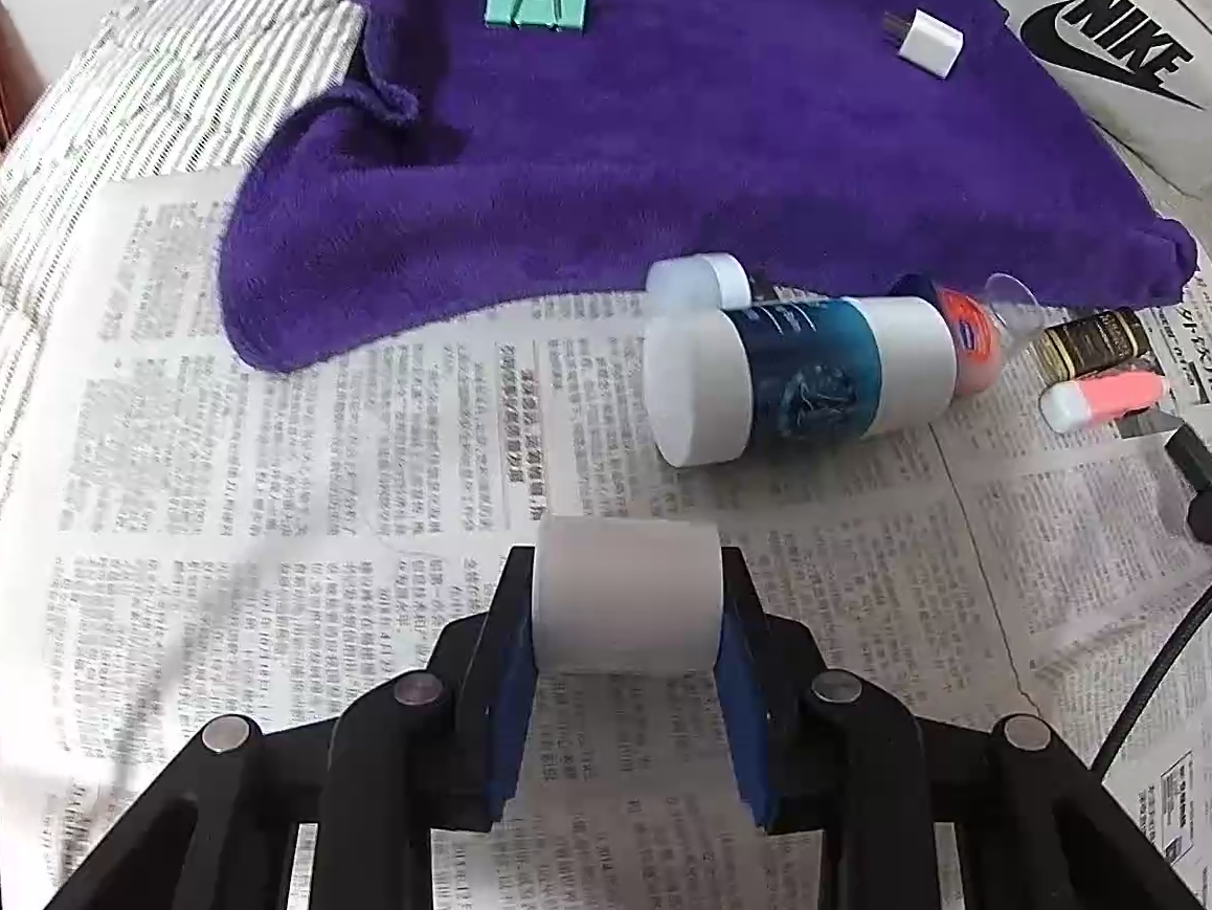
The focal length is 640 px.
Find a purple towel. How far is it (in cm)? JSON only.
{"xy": [735, 103], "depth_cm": 22.9}
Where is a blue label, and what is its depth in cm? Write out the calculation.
Pixel: (816, 368)
Endpoints: (799, 301), (815, 441)
Span in pixels = √((815 − 799)² + (441 − 301)²) = 141 px
Actual span ≈ 3.3 cm
Depth = focal length × actual span / span in pixels = 640 × 3.3 / 141 = 15.0 cm
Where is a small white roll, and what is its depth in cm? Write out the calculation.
Pixel: (624, 594)
Endpoints: (532, 594), (721, 597)
Span in pixels = √((721 − 532)² + (597 − 594)²) = 189 px
Actual span ≈ 3.0 cm
Depth = focal length × actual span / span in pixels = 640 × 3.0 / 189 = 10.2 cm
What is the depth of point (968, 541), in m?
0.159
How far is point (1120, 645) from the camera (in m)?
0.145
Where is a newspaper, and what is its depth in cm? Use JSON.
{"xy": [217, 537], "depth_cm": 12.9}
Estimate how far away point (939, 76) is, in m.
0.280
